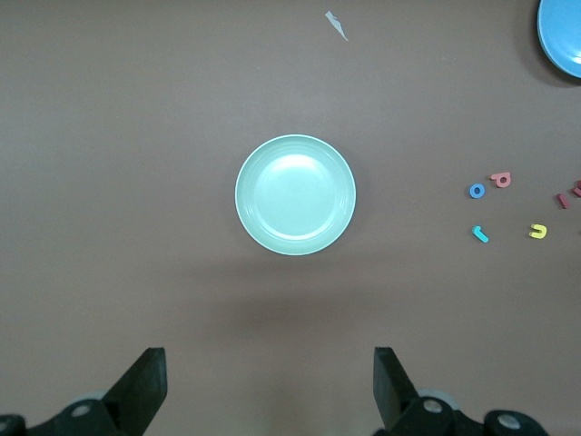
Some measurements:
the green plate @ (295, 195) z-depth: 597 mm
